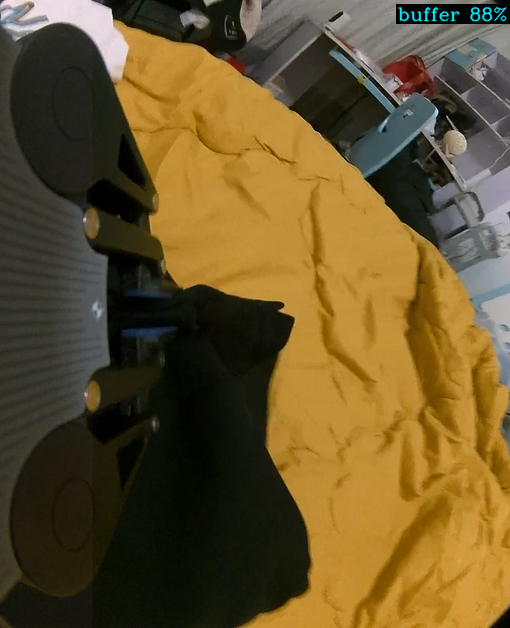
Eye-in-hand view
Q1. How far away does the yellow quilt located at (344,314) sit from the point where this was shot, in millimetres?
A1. 318 millimetres

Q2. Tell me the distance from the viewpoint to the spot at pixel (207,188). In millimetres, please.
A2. 251 millimetres

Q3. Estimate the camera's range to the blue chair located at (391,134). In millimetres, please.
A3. 726 millimetres

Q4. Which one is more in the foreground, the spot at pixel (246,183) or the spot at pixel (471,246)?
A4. The spot at pixel (246,183)

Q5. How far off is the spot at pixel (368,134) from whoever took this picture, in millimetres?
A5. 882 millimetres

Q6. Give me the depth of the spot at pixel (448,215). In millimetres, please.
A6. 1223 millimetres

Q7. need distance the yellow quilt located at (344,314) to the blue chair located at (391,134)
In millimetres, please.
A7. 782 millimetres

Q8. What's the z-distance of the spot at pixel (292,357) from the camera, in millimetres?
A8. 252 millimetres

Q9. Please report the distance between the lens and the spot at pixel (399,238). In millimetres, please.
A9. 465 millimetres

